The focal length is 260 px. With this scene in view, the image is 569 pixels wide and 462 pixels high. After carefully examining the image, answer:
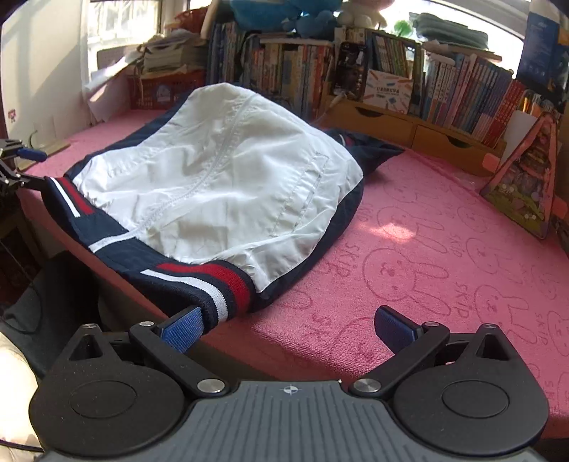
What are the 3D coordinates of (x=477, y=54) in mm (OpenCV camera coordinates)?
(468, -482, 410)

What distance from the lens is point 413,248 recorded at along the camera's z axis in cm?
31.0

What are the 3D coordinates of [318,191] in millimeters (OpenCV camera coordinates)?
(29, -57, 269)

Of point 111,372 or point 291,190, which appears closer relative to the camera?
point 111,372

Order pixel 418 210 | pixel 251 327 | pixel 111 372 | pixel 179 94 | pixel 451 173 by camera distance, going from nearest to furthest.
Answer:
1. pixel 111 372
2. pixel 251 327
3. pixel 418 210
4. pixel 451 173
5. pixel 179 94

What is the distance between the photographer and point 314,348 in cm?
20.0

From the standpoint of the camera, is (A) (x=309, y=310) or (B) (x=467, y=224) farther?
(B) (x=467, y=224)

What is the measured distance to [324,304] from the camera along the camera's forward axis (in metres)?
0.235

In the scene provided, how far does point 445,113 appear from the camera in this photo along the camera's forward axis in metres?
0.540

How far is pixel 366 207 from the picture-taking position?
0.370m

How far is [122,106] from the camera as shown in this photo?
75.9 centimetres

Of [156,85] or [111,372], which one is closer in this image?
[111,372]

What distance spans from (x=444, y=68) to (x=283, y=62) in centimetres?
43.7

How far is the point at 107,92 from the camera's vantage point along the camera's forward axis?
0.666m

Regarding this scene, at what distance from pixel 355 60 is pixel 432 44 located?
0.215 metres

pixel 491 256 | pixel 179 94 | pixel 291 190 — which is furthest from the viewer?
pixel 179 94

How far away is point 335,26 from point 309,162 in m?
0.593

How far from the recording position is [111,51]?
1.991ft

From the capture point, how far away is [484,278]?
0.920 ft

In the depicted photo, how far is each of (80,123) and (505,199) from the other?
4.085 feet

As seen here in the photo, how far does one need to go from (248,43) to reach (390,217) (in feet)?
2.138

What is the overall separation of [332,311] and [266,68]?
720mm

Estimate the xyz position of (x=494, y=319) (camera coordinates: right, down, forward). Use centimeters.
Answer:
(23.1, 8.2, 23.0)
